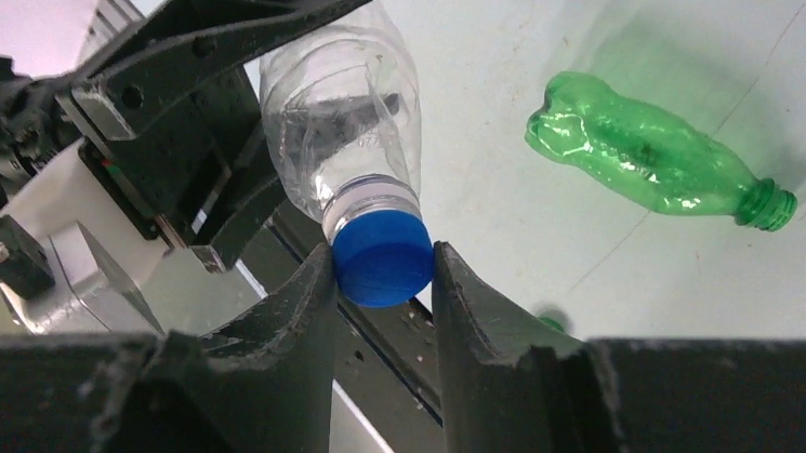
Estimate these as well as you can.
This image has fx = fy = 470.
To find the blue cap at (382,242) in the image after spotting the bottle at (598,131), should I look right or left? left
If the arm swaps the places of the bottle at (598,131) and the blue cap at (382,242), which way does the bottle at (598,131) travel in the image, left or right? left
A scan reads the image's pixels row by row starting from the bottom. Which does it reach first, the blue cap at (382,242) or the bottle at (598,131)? the blue cap
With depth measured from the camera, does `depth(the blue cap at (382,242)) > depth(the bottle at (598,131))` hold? no
